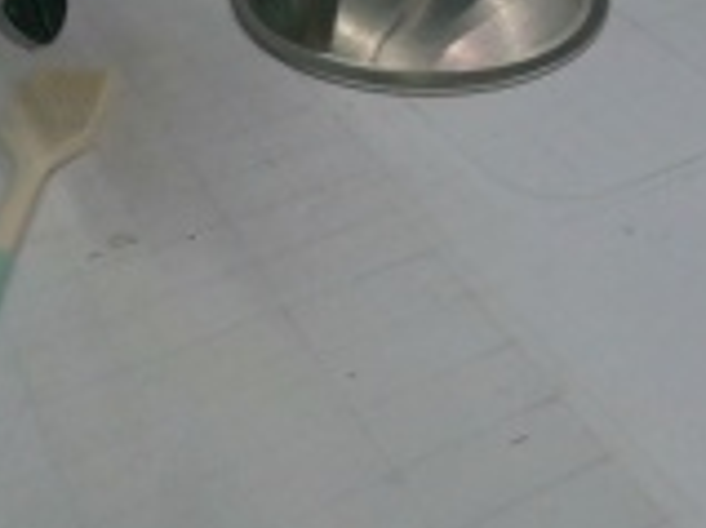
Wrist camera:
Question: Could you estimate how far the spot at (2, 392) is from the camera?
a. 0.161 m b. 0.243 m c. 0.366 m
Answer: b. 0.243 m

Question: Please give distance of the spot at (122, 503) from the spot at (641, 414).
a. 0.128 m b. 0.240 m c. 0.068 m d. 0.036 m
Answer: a. 0.128 m

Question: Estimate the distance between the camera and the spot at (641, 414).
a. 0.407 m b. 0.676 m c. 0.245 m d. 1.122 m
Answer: c. 0.245 m

